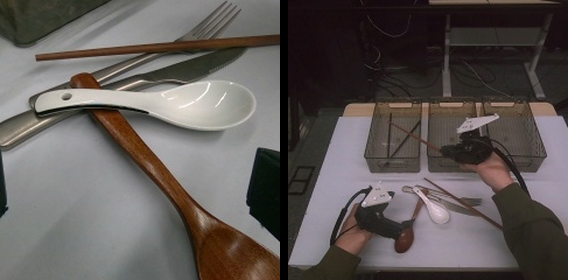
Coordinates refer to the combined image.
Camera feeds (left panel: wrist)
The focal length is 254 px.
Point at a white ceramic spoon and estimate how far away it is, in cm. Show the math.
Location: (182, 105)
Opposite edges: (34, 105), (255, 105)
Apparent size = 255 - 34 = 221 px
Real size ≈ 13.4 cm
Distance = focal length · real size / apparent size = 254 · 13.4 / 221 = 15.4 cm
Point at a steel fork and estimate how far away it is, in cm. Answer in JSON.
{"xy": [199, 29], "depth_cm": 23.9}
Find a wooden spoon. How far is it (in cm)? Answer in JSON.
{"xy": [160, 175], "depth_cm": 12.7}
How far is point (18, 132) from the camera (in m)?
0.149
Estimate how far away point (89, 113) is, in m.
0.166
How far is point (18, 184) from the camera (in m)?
0.134
